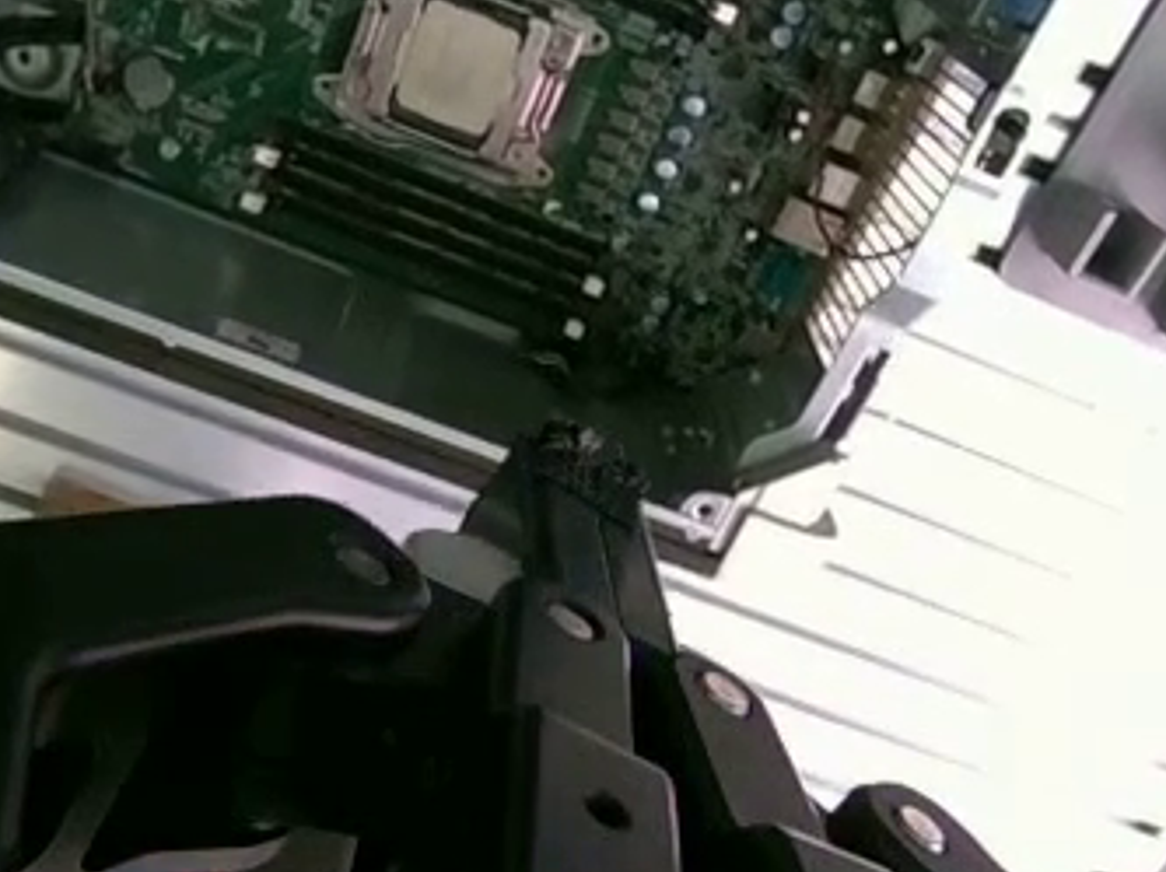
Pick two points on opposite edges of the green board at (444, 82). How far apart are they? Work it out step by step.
Real size ≈ 30.0 cm
Endpoints: (103, 82), (859, 82)
Apparent size = 859 - 103 = 756 px
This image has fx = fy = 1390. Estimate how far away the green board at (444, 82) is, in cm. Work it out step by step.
Distance from the camera = focal length * real size / apparent size = 1390 * 30.0 / 756 = 55.2 cm
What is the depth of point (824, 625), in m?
0.700
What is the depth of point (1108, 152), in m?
0.563
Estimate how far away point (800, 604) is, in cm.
69.4
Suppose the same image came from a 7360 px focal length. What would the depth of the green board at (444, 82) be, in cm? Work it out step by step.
Distance from the camera = focal length * real size / apparent size = 7360 * 30.0 / 756 = 292.1 cm
